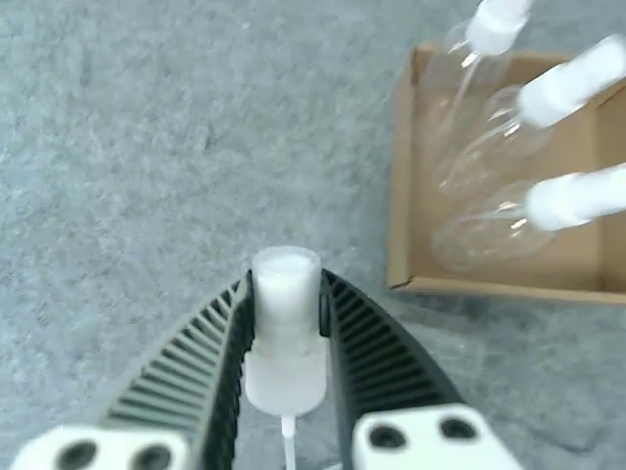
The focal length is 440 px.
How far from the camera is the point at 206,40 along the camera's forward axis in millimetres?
322

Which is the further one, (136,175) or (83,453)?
(136,175)

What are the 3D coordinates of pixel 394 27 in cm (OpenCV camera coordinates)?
(6.1, -15.6, 32.5)

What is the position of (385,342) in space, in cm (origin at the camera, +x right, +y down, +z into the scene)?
(1.7, 2.4, 10.3)

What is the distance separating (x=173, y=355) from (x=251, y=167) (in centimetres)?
21.8

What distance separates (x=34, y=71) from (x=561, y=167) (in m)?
0.38

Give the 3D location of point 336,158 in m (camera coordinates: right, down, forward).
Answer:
(0.018, -0.056, 0.301)

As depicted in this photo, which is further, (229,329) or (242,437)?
(242,437)

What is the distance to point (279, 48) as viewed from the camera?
322 mm

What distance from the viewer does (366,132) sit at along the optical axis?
30.6 centimetres

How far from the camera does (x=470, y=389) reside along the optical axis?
27.5cm

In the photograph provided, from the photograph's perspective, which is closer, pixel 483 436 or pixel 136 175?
pixel 483 436

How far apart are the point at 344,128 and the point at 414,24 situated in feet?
0.32

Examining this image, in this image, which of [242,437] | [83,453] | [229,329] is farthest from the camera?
[242,437]

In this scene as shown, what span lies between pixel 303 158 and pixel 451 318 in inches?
5.65

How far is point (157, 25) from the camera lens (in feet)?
1.07

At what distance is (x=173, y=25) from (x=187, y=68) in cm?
3.6

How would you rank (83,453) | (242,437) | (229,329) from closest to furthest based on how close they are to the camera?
1. (83,453)
2. (229,329)
3. (242,437)

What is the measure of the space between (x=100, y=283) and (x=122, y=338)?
0.04 m

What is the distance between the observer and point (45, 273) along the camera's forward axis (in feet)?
0.96

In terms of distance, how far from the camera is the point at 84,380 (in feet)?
0.92

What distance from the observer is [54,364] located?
283mm

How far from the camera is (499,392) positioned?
0.27 meters
